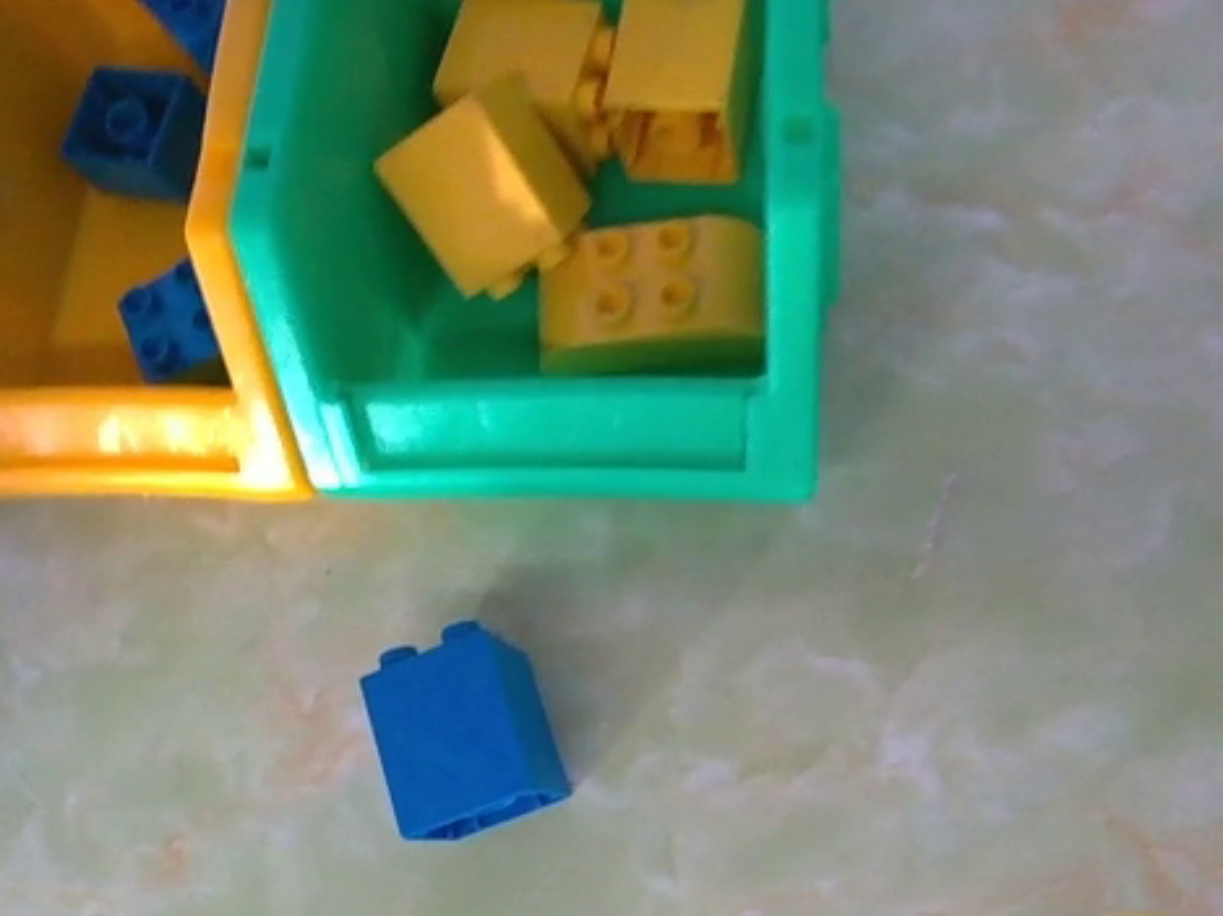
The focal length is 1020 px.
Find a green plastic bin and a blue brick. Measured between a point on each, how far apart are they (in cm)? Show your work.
Green plastic bin: pixel (415, 387), depth ≈ 23.0 cm
Blue brick: pixel (136, 126), depth ≈ 29.7 cm
Offset across the image ≈ 13.6 cm
Depth offset = 29.7 − 23.0 = 6.7 cm
Distance = √(offset across the image² + depth offset²) = √(13.6² + 6.7²) = 15.2 cm
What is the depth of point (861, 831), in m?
0.23
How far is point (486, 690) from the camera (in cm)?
22.5
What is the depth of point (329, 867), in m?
0.25
